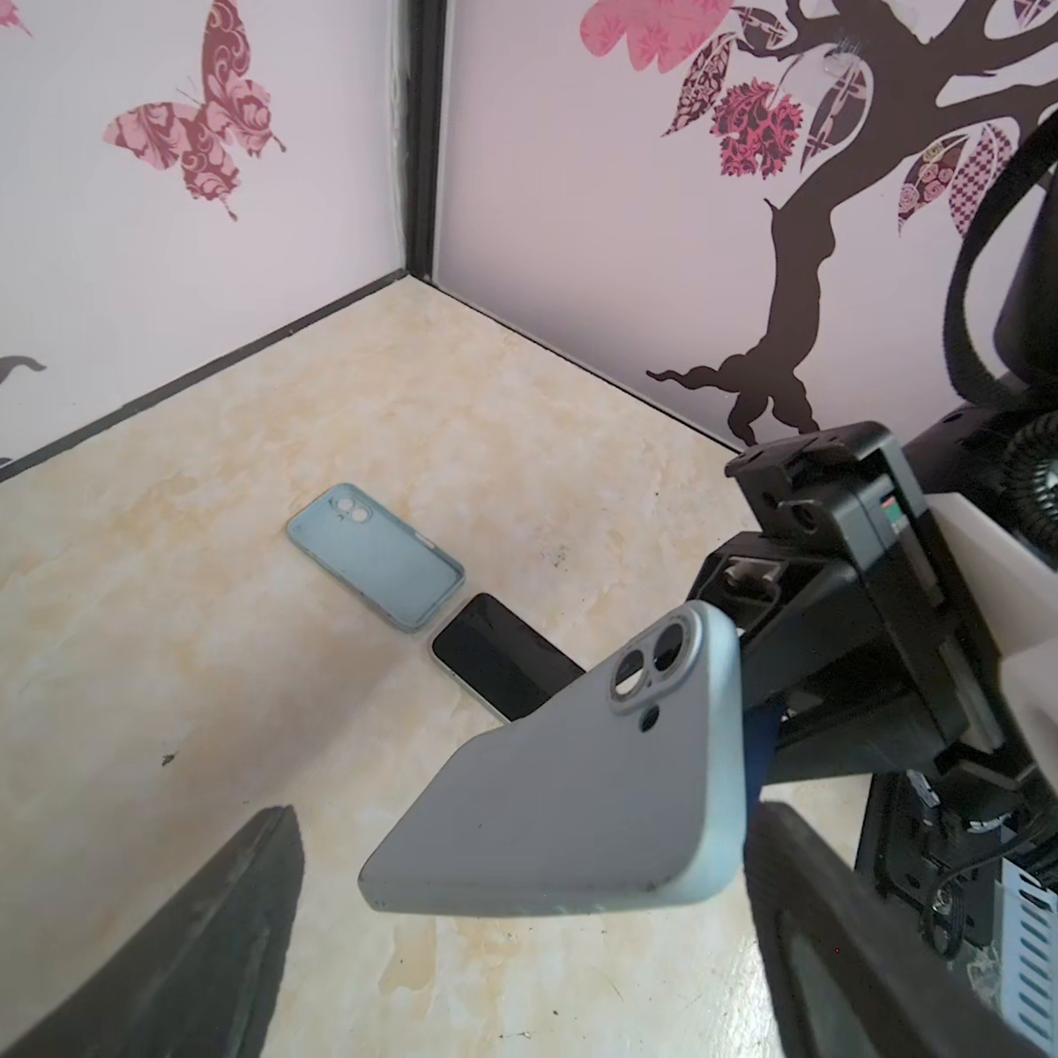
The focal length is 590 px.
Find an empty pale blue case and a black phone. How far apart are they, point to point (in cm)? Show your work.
Empty pale blue case: at (376, 556), depth ≈ 51.2 cm
Black phone: at (502, 655), depth ≈ 46.4 cm
Gap in the image plane ≈ 13.0 cm
Depth gap = 51.2 - 46.4 = 4.8 cm
Distance = √(gap in the image plane² + depth gap²) = √(13.0² + 4.8²) = 13.9 cm
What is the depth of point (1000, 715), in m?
0.163
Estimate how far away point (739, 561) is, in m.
0.195
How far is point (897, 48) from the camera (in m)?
0.505
